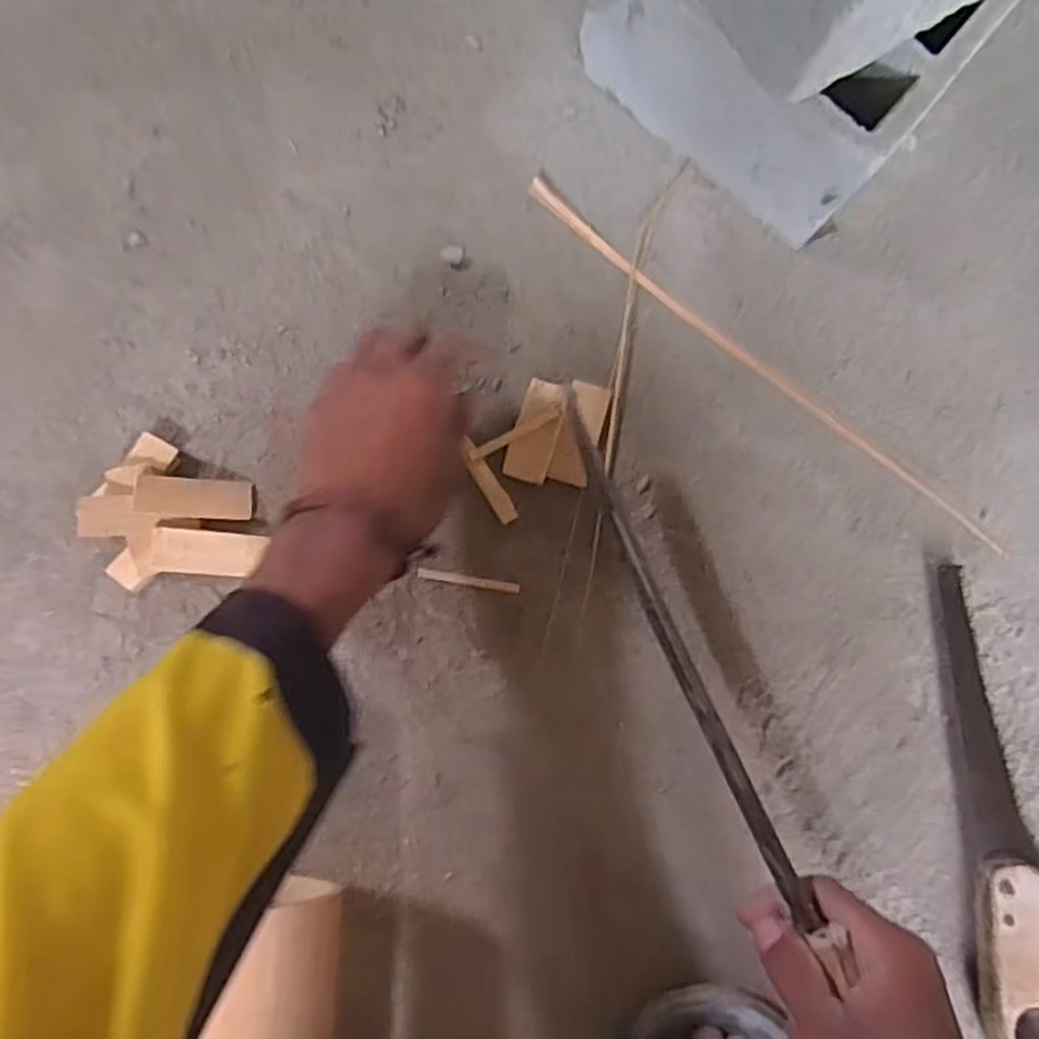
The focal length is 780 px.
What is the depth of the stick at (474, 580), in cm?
47.6
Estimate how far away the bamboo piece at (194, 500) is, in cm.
45.3
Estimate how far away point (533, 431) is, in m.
0.483
